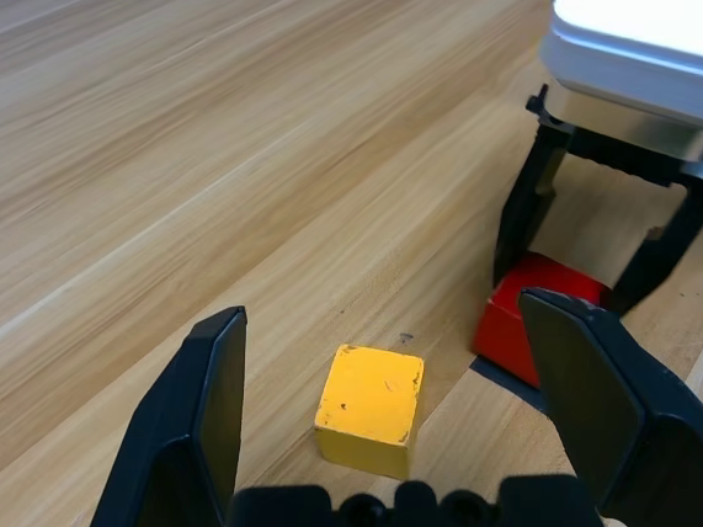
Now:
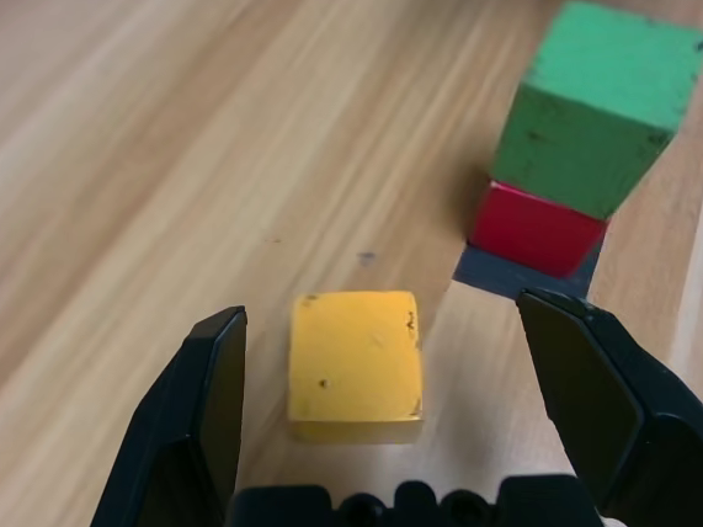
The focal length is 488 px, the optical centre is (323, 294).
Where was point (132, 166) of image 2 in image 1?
[253, 240]
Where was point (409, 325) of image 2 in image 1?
[414, 381]
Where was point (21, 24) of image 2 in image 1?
[206, 134]
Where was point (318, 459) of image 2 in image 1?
[330, 474]
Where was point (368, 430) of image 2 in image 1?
[369, 451]
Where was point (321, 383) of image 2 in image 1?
[342, 405]
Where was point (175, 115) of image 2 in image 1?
[292, 210]
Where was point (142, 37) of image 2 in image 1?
[283, 154]
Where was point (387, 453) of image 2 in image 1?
[383, 484]
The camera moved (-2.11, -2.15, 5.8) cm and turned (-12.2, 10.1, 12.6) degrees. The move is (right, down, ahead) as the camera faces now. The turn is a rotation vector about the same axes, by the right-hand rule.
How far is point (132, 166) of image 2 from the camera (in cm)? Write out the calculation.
Same point in image 1: (253, 240)
Lens distortion: small
Corrected for the turn = (253, 240) rotated by (12.2, -10.1, -12.6) degrees = (134, 155)
Disparity in y = 155 − 166 = -11 px
Pixels from centre = 155 − 294 = -139 px
Depth = (focal length × move down − pixels from centre × move ahead) ÷ disparity = (488 × (-2.15) − (-139) × 5.8) ÷ (-11) = (-1049.2 − (-806.2)) ÷ (-11) = -243 ÷ (-11) = 22.1 cm
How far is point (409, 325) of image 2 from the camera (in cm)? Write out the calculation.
Same point in image 1: (414, 381)
Lens distortion: small
Corrected for the turn = (414, 381) rotated by (12.2, -10.1, -12.6) degrees = (332, 264)
Disparity in x = 332 − 409 = -77 px
Pixels from centre = 332 − 323 = 9 px
Depth = (focal length × move right − pixels from centre × move ahead) ÷ disparity = (488 × (-2.11) − 9 × 5.8) ÷ (-77) = (-1029.68 − 52.2) ÷ (-77) = -1081.88 ÷ (-77) = 14.1 cm
